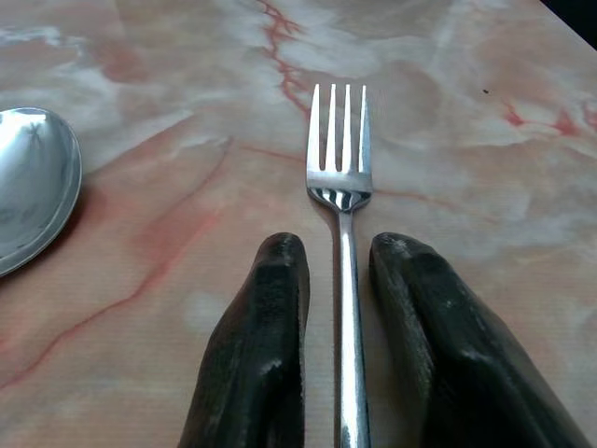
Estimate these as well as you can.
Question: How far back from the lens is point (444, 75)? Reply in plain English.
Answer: Looking through the camera, point (444, 75) is about 192 mm away.

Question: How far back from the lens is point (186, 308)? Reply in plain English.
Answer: Looking through the camera, point (186, 308) is about 102 mm away.

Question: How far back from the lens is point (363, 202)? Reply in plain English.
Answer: Looking through the camera, point (363, 202) is about 127 mm away.

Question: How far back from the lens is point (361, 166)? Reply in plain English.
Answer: Looking through the camera, point (361, 166) is about 138 mm away.

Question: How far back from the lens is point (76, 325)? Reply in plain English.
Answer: Looking through the camera, point (76, 325) is about 97 mm away.

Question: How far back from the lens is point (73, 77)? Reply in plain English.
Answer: Looking through the camera, point (73, 77) is about 174 mm away.

